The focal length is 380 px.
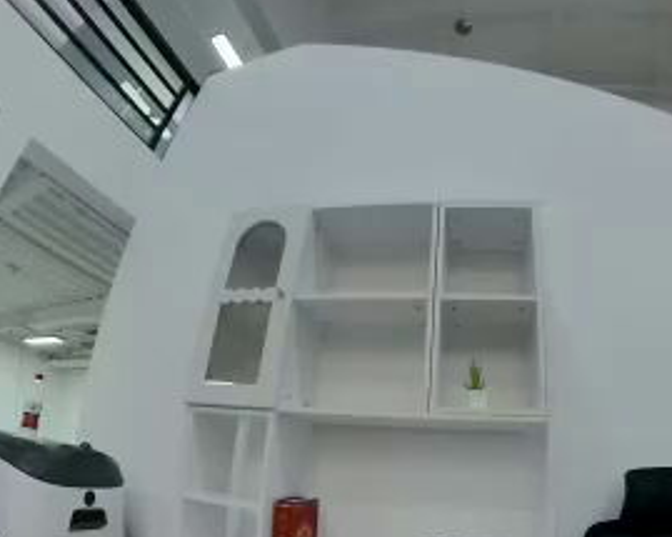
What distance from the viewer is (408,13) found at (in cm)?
357.5

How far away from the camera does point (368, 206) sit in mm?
1186

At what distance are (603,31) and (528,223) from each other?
11.731 feet

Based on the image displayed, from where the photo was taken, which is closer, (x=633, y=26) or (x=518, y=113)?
(x=518, y=113)

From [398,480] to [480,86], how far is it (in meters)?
1.785

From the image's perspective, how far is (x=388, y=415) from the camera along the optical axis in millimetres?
848

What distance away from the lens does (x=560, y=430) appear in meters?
0.860

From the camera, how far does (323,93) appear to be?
84.45 inches

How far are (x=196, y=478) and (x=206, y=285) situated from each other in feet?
3.004

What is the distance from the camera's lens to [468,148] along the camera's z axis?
1.522m

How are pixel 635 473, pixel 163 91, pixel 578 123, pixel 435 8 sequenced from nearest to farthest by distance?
1. pixel 635 473
2. pixel 578 123
3. pixel 163 91
4. pixel 435 8

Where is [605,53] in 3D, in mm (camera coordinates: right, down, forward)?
(2558, -2385, 3116)

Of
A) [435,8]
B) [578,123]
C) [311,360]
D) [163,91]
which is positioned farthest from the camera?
[435,8]

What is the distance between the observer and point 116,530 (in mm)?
1147

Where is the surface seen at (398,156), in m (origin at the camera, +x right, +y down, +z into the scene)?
(0.254, -0.492, 1.638)

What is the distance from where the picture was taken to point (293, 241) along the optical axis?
118.8 centimetres

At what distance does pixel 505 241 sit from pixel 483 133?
2.103 ft

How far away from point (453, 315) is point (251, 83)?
226.3cm

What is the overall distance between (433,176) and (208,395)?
1.143 metres

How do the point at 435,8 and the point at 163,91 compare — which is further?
the point at 435,8

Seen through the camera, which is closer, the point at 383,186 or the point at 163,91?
the point at 383,186

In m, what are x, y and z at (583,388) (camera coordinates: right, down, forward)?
(0.707, 0.330, 0.891)

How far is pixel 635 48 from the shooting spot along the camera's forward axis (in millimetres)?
2924
